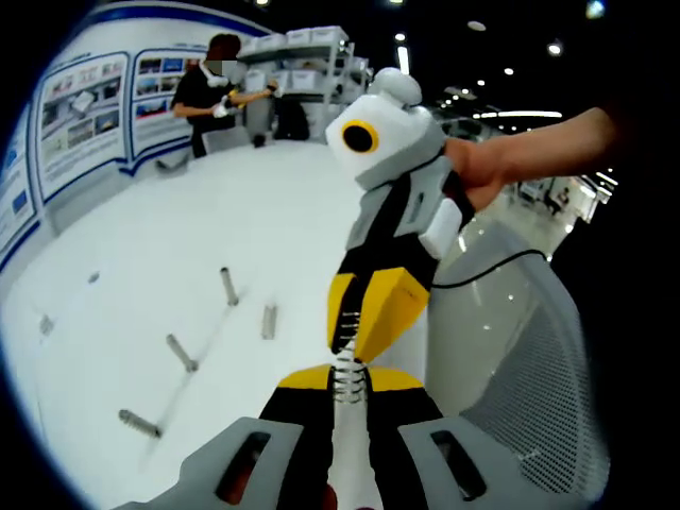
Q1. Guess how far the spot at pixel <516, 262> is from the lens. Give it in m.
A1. 0.228 m

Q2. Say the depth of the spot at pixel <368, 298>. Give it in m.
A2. 0.112 m

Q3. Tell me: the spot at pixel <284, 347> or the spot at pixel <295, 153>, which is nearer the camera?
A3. the spot at pixel <284, 347>

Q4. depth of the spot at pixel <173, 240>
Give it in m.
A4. 0.370 m

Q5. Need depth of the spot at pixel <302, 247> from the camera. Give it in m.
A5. 0.408 m

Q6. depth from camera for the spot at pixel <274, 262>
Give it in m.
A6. 0.361 m

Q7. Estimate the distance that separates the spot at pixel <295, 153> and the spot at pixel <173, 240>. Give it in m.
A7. 0.960 m

